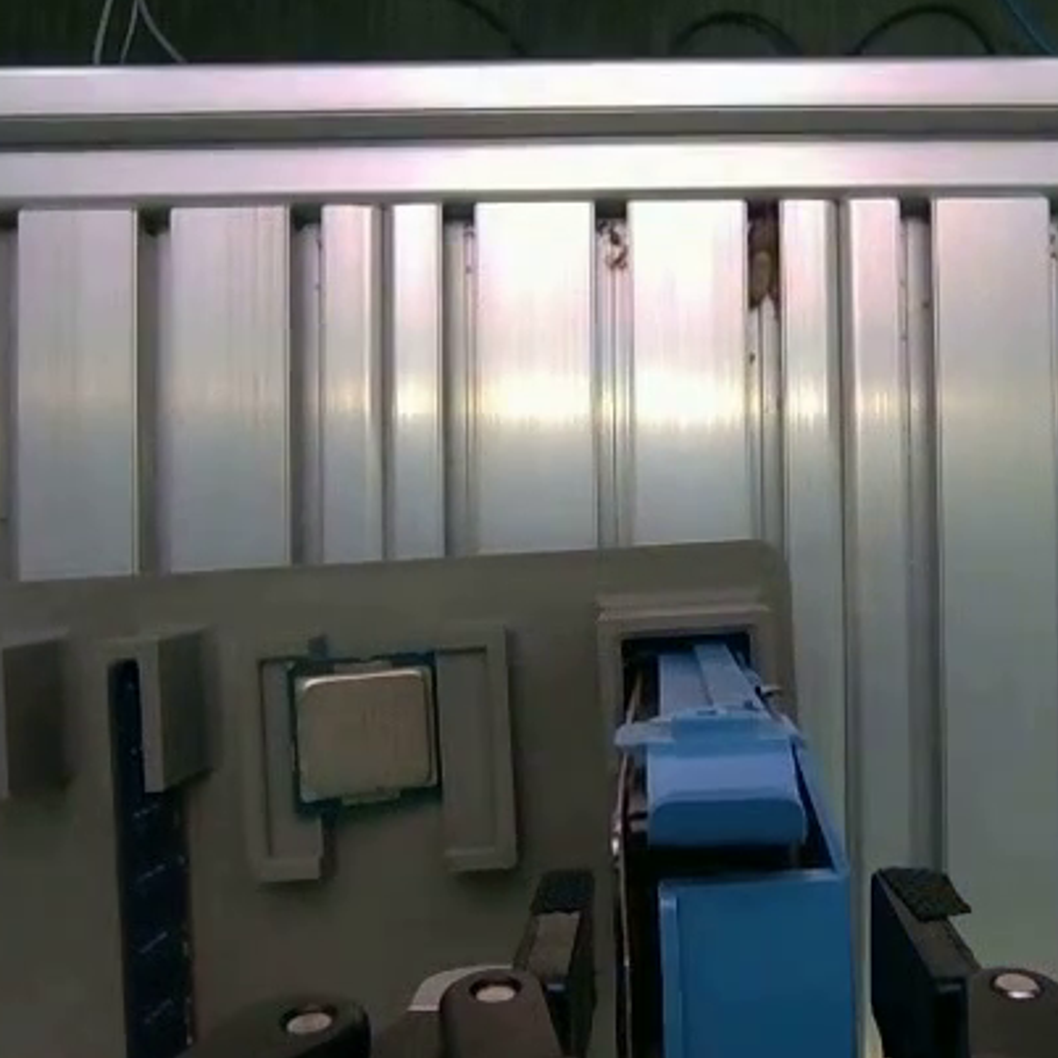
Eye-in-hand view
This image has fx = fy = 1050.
Question: I'd like the distance from the camera to the small silver chip. Tell me briefly.
Answer: 9.9 inches from the camera.

Question: The small silver chip — how wide is it in reality? Tell me briefly.
Answer: Approximately 1.3 inches.

